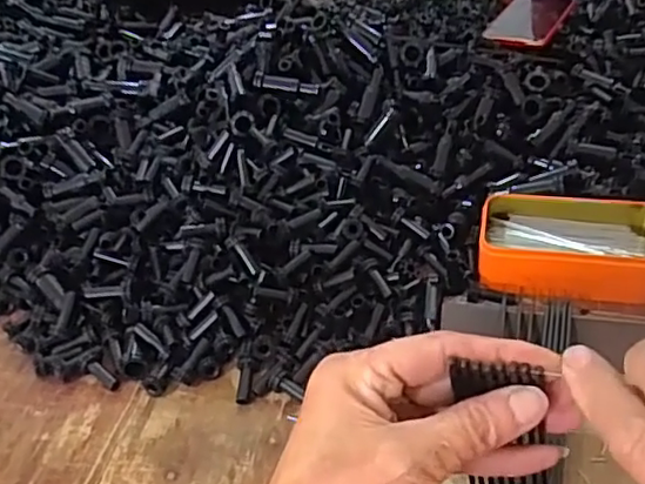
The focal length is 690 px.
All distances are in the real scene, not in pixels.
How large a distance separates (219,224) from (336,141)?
16.7 centimetres

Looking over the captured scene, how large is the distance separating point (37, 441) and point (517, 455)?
0.380m

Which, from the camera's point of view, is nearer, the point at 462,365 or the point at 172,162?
the point at 462,365

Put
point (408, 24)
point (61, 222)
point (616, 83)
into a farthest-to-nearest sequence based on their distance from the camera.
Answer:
1. point (408, 24)
2. point (616, 83)
3. point (61, 222)

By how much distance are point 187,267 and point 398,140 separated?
9.30 inches

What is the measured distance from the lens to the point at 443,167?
648mm

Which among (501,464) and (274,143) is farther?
(274,143)

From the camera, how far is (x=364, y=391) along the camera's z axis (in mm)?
268

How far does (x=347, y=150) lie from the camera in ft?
2.141

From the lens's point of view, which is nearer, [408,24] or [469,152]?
[469,152]

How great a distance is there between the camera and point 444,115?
0.680m

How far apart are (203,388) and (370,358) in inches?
11.60

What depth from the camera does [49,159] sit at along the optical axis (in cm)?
66.4

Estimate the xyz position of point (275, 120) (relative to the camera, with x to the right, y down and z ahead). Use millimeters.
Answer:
(-46, -118, 674)

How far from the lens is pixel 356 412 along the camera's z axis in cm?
26.0

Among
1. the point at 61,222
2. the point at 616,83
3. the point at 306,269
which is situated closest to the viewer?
the point at 306,269

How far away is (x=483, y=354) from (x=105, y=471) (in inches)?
13.23

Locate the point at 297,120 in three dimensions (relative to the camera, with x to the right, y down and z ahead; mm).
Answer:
(-24, -121, 687)

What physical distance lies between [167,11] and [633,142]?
62.1cm

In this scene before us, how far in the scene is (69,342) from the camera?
1.864 feet

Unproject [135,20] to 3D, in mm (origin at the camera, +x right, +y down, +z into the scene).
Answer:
(-262, -311, 978)

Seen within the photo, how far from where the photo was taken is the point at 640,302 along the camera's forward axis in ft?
1.772

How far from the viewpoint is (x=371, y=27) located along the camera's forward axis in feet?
2.459
